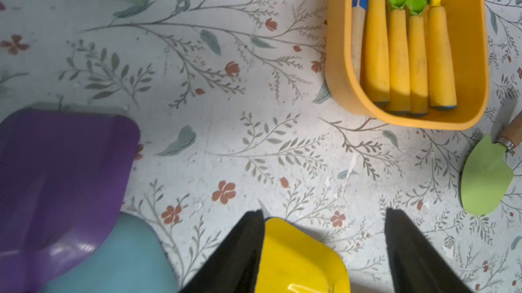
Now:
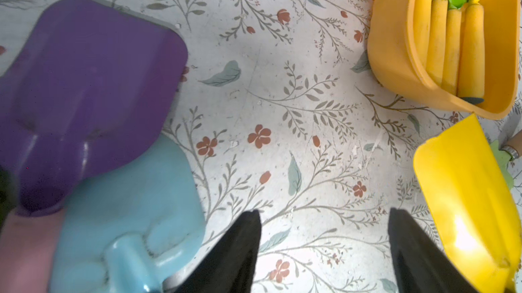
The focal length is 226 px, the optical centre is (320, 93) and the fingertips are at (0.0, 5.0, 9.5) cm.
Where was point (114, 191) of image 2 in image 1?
[82, 282]
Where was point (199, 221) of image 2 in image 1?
[173, 286]
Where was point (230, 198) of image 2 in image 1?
[203, 257]
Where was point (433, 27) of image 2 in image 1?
[392, 41]
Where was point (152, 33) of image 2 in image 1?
[99, 124]
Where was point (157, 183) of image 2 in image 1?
[125, 262]
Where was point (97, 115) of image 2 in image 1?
[51, 220]
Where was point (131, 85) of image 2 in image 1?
[82, 181]
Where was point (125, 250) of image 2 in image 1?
out of view
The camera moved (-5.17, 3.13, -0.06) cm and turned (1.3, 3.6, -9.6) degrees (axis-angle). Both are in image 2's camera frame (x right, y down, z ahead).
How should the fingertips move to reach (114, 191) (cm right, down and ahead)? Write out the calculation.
In image 1: (82, 282)
Lens distortion: small
Corrected for the turn = (82, 282) rotated by (-1.3, -3.6, 9.6) degrees = (12, 258)
Shift in x = 12 - 114 = -102 px
Pixels from centre = 12 - 320 = -308 px
Depth = (focal length * move right - pixels from centre * move ahead) / shift = (226 * (-5.17) - (-308) * (-0.06)) / (-102) = (-1168.42 - 18.48) / (-102) = -1186.9 / (-102) = 11.6 cm
Right of the camera ≈ -10.7 cm
Down from the camera ≈ 4.8 cm
From the fingertips = (right, down, depth) - fingertips = (-10.7, 4.8, 11.6) - (0.0, 5.0, 9.5) = (-10.7, -0.2, 2.1) cm
Between the fingers? no
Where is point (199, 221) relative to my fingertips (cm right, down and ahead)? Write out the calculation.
In image 1: (173, 286)
Lens distortion: small
Corrected for the turn = (173, 286) rotated by (-1.3, -3.6, 9.6) degrees = (115, 274)
Shift in x = 115 - 199 = -84 px
Pixels from centre = 115 - 320 = -205 px
Depth = (focal length * move right - pixels from centre * move ahead) / shift = (226 * (-5.17) - (-205) * (-0.06)) / (-84) = (-1168.42 - 12.3) / (-84) = -1180.72 / (-84) = 14.1 cm
Right of the camera ≈ -7.6 cm
Down from the camera ≈ 7.5 cm
From the fingertips = (right, down, depth) - fingertips = (-7.6, 7.5, 14.1) - (0.0, 5.0, 9.5) = (-7.6, 2.5, 4.6) cm
Between the fingers? no
